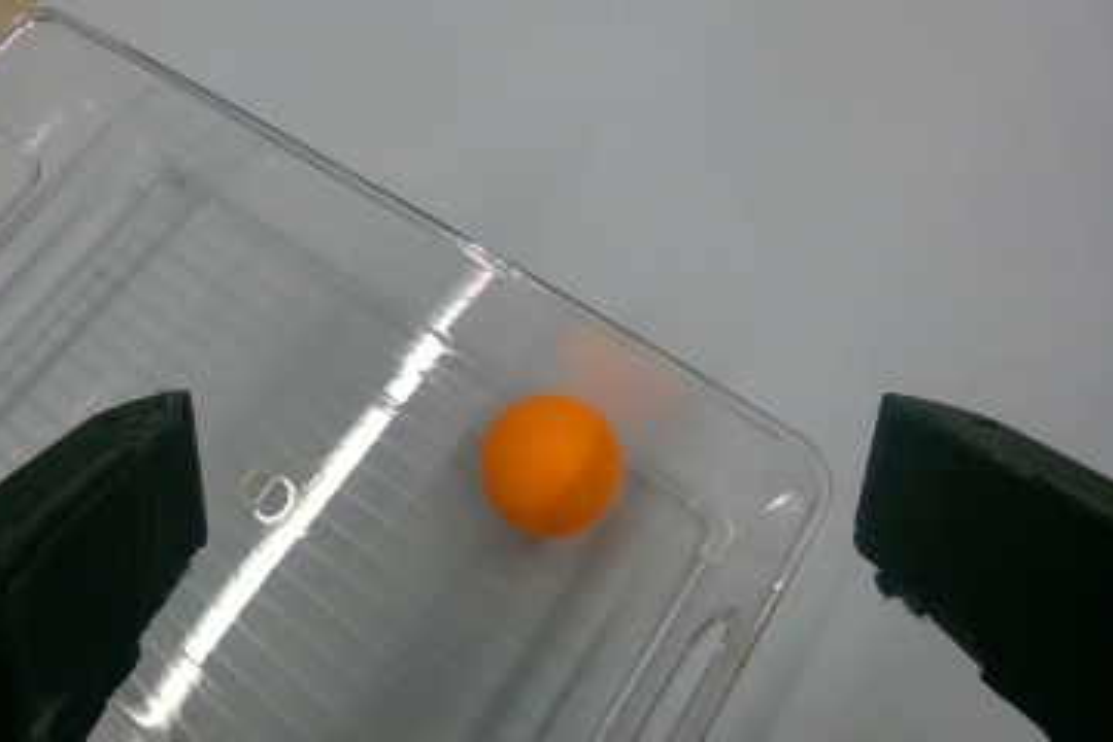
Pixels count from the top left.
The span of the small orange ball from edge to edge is 3.7 centimetres.
